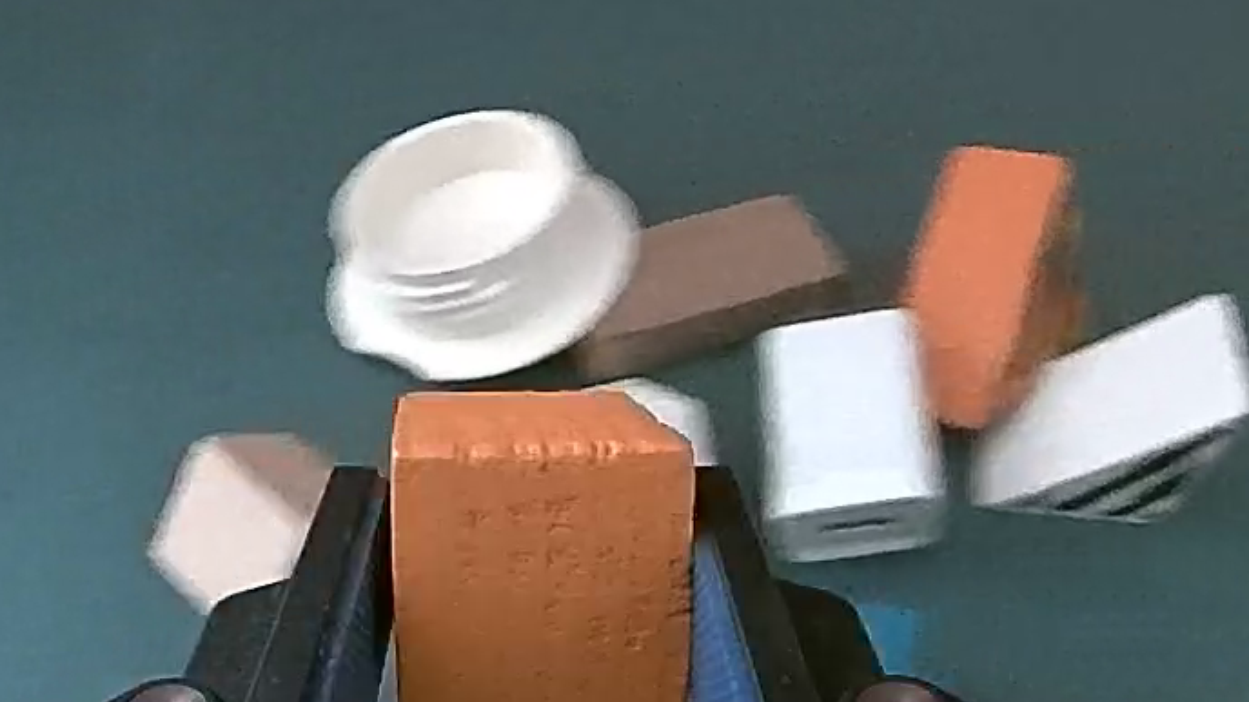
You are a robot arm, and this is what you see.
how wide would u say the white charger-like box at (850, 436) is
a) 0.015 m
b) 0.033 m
b
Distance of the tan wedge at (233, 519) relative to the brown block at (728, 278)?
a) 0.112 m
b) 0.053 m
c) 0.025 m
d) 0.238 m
a
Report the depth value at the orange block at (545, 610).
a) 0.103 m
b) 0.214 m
a
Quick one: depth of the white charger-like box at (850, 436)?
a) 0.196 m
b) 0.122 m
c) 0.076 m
a
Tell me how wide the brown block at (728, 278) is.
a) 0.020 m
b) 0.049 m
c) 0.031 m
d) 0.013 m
c
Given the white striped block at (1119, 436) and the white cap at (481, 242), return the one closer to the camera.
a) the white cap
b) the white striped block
b
